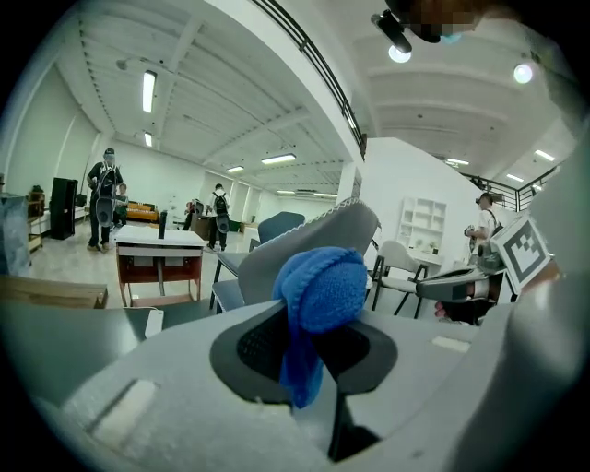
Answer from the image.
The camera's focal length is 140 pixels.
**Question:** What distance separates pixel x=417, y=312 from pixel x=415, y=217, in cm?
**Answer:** About 250.3 centimetres

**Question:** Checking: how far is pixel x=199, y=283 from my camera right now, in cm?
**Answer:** About 93.2 centimetres

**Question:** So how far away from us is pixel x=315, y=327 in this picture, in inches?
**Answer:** About 3.0 inches

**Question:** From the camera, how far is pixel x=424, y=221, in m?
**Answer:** About 2.460 metres

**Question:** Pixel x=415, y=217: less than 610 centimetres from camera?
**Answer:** Yes

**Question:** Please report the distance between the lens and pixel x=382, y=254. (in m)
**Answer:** About 1.321 metres

